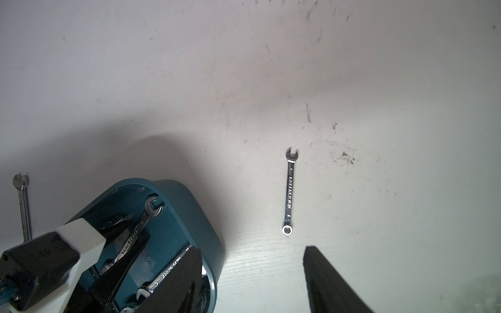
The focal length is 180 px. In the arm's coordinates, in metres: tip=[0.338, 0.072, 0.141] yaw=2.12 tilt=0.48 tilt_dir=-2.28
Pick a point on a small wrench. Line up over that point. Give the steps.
Small wrench: at (289, 192)
Going straight down, the gripper lands at: (268, 196)
Error right in the picture ~ 0.025 m
Error up in the picture ~ 0.007 m
Picture right, in the arm's axes = (cos(yaw), sin(yaw)) = (cos(2.12), sin(2.12)) = (-0.522, 0.853)
Picture up, in the arm's axes = (-sin(yaw), cos(yaw)) = (-0.853, -0.522)
Move = error right * picture right + error up * picture up = 0.025 * (-0.522, 0.853) + 0.007 * (-0.853, -0.522) = (-0.019, 0.018) m
Goal = tip + move = (0.338, 0.072) + (-0.019, 0.018) = (0.319, 0.090) m
Distance to move = sqrt((-0.019)**2 + 0.018**2) = 0.026 m
Lined up already (within 0.02 m)? 0.026 >= 0.02, so no
